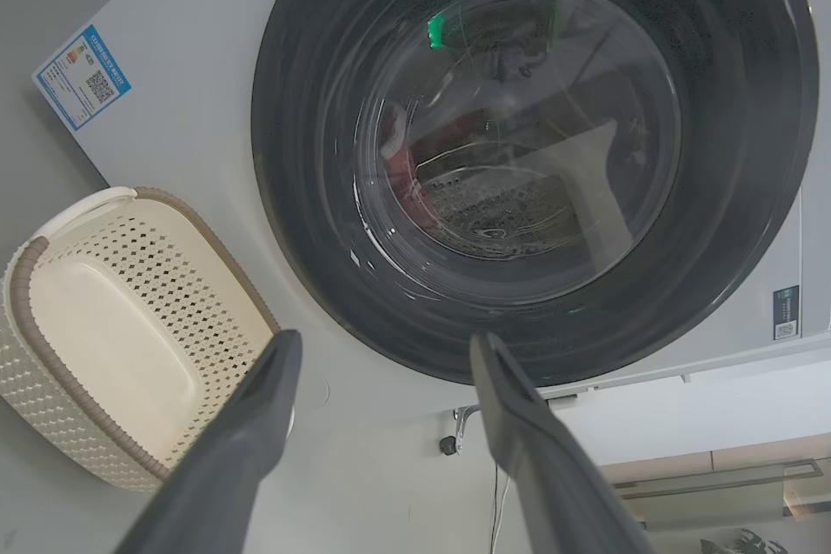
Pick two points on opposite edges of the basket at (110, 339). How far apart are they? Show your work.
Actual span: about 23.2 cm
Edges: (39, 432), (203, 221)
Span in pixels = sqrt((203 - 39)^2 + (432 - 221)^2) = 267 px
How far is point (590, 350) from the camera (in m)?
0.415
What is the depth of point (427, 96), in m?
0.395
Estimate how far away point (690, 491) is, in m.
2.990
